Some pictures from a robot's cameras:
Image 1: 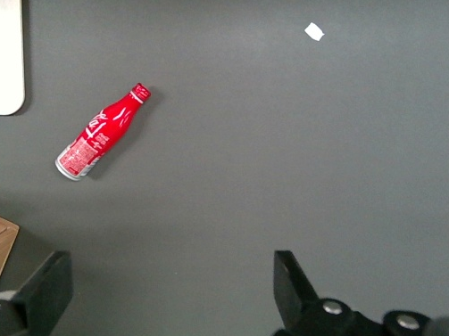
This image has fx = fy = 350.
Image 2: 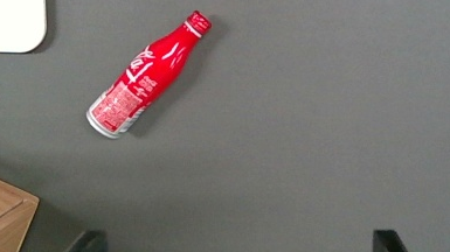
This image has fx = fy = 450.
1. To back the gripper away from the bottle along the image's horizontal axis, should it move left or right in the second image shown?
right
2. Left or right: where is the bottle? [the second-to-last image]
left
